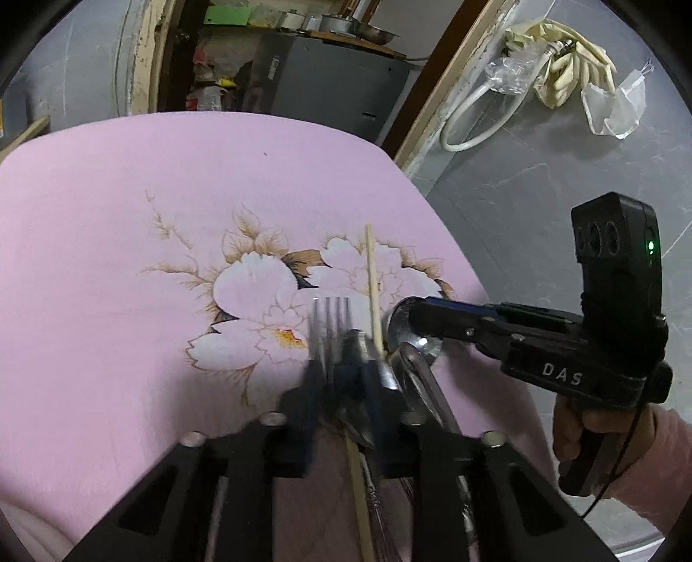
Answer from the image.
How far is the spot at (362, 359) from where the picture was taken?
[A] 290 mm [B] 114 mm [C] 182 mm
[B]
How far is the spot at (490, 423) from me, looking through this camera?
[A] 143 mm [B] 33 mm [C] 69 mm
[A]
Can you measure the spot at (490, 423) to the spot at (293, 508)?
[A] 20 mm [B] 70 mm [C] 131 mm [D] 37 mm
[C]
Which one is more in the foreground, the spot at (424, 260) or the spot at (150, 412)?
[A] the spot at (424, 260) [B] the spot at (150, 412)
[B]
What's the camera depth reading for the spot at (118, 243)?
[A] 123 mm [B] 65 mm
[A]
